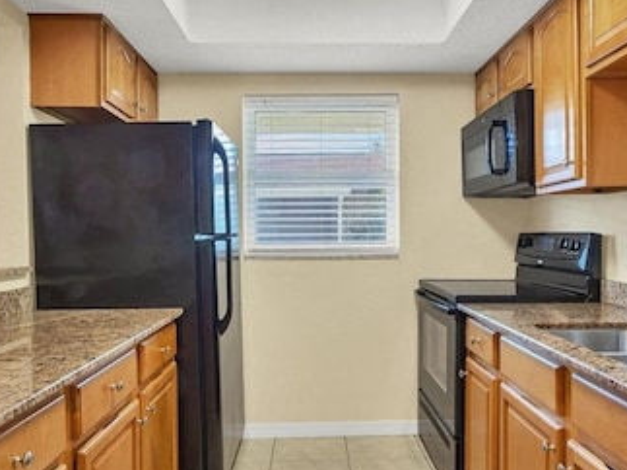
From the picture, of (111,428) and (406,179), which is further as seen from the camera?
(406,179)

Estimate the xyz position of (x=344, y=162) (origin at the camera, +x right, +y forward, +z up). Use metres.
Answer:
(0.19, 3.19, 0.44)

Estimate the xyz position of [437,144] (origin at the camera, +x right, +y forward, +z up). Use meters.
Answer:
(0.77, 3.21, 0.55)

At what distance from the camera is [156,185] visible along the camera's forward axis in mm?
2215

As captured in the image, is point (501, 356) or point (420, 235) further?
point (420, 235)

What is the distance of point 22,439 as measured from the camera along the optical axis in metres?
1.08

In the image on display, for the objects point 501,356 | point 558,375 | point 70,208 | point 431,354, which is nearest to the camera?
point 558,375

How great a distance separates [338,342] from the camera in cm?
318

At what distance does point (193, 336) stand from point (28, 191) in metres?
0.94

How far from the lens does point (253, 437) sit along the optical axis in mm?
3136

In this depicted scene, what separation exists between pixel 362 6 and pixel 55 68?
150 cm

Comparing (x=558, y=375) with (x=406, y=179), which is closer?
(x=558, y=375)

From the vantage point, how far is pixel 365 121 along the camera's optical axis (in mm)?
3204

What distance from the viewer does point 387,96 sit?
10.5 feet

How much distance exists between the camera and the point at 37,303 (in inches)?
89.3

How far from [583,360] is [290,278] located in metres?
2.05

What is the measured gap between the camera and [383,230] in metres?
3.20

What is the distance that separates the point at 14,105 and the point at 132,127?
0.52m

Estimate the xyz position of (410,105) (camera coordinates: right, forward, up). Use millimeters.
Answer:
(598, 3208, 791)

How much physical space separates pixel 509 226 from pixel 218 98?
1951 mm

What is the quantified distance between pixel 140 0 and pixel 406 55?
4.57 feet

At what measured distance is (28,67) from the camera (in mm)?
2278

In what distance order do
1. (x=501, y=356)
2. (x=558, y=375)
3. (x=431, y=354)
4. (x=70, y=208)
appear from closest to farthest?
(x=558, y=375) → (x=501, y=356) → (x=70, y=208) → (x=431, y=354)
